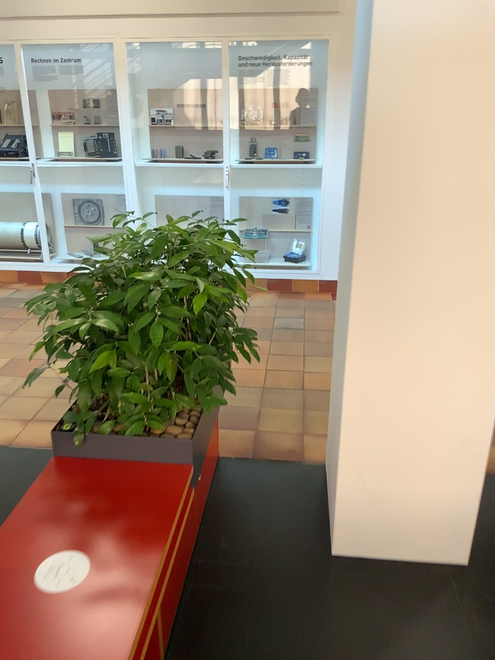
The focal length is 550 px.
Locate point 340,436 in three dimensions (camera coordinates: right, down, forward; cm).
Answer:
(32, 38, 186)

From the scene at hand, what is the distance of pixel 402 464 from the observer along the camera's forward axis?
1888 millimetres

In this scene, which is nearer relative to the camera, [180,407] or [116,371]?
[116,371]

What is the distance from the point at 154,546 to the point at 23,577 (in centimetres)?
34

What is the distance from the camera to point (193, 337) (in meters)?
2.20

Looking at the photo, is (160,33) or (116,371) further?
(160,33)

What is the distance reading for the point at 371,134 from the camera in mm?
1524

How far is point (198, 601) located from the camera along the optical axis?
1879mm

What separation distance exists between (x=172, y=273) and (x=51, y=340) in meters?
0.49

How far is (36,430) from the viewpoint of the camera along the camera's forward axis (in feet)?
9.41

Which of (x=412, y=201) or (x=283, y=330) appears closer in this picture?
(x=412, y=201)

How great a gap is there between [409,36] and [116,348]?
126 cm

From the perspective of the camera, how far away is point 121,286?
6.11 feet

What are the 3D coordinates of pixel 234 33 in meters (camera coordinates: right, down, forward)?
(-0.10, -2.33, 4.41)

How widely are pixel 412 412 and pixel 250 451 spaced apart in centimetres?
111

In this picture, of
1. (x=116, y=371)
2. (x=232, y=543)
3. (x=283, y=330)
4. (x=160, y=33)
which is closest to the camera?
(x=116, y=371)

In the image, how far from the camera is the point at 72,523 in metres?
1.59

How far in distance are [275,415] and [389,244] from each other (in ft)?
5.27

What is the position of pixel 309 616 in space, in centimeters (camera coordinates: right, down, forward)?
(21, 98, 183)

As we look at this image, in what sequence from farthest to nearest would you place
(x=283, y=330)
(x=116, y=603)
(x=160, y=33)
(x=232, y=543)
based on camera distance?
(x=160, y=33), (x=283, y=330), (x=232, y=543), (x=116, y=603)

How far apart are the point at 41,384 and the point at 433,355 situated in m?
2.43

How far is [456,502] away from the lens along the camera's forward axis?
1.92 meters

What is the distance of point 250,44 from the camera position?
4.50 m
